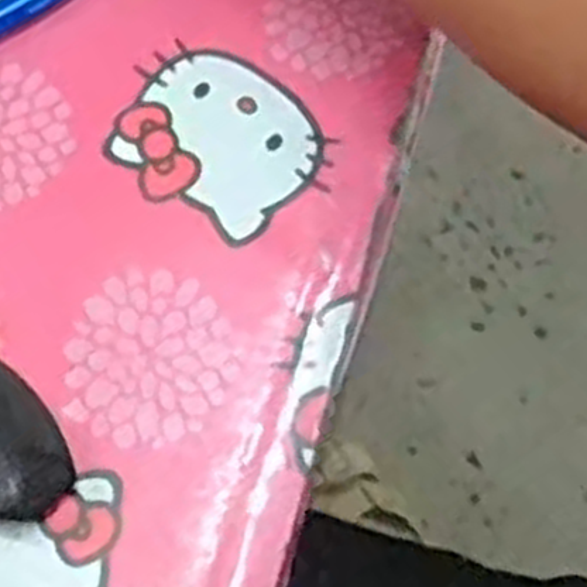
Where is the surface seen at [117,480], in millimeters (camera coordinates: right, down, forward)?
(-63, 66, 405)

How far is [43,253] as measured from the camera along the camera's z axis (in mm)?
436

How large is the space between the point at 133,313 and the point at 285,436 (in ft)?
0.240

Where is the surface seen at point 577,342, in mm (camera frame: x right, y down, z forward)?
(327, 54, 1340)

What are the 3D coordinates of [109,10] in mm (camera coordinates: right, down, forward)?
(-79, -122, 477)

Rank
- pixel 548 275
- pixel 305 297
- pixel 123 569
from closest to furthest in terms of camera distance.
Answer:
1. pixel 123 569
2. pixel 305 297
3. pixel 548 275

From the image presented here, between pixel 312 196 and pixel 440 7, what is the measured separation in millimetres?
92

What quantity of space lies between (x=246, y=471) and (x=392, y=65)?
7.33 inches

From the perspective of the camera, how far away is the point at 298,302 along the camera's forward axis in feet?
1.424

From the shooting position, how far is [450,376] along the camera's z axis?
1306 mm

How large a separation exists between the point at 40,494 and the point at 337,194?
163 millimetres

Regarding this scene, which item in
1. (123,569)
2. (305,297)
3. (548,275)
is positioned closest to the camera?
(123,569)

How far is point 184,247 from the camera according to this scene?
0.438 meters

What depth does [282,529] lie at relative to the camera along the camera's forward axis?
1.320 ft

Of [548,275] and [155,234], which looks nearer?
[155,234]

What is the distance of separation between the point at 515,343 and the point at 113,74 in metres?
0.939

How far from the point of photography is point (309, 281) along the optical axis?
1.438 feet

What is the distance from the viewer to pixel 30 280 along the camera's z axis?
431mm

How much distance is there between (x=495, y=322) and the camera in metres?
1.338

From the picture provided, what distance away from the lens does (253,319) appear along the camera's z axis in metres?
0.429

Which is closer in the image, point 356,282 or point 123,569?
point 123,569

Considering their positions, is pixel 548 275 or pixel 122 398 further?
pixel 548 275

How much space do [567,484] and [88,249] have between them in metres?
0.955
